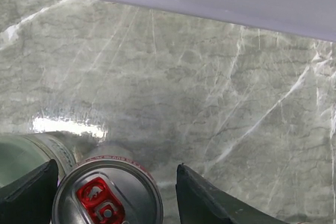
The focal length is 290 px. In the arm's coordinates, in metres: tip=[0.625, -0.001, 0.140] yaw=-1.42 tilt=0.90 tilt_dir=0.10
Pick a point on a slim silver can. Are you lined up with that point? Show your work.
Slim silver can: at (107, 212)
Going straight down, the gripper lands at: (116, 170)
Error right in the image ≈ -0.004 m
Error up in the image ≈ -0.019 m
Image right, in the arm's axes = (cos(yaw), sin(yaw)) = (cos(-1.42), sin(-1.42)) = (0.150, -0.989)
Image up, in the arm's axes = (-sin(yaw), cos(yaw)) = (0.989, 0.150)
Move = error right × image right + error up × image up = -0.004 × (0.150, -0.989) + (-0.019) × (0.989, 0.150) = (-0.019, 0.001) m
Goal = tip + move = (0.625, -0.001) + (-0.019, 0.001) = (0.606, 0.000) m
Distance to move = √((-0.019)² + 0.001²) = 0.019 m
Lined up (within 0.02 m)? 0.019 < 0.02, so yes
